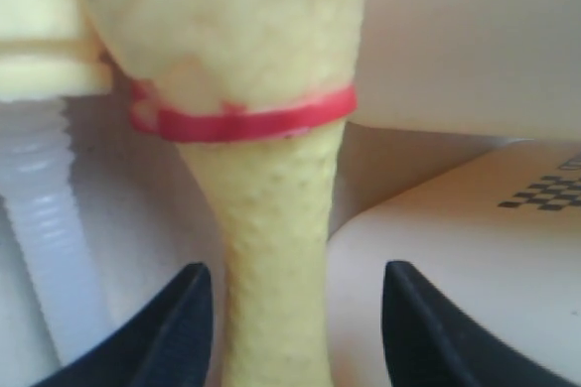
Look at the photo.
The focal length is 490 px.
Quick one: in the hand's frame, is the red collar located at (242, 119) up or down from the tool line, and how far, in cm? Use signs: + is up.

4.9

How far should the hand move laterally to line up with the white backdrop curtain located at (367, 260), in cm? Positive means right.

No white backdrop curtain visible

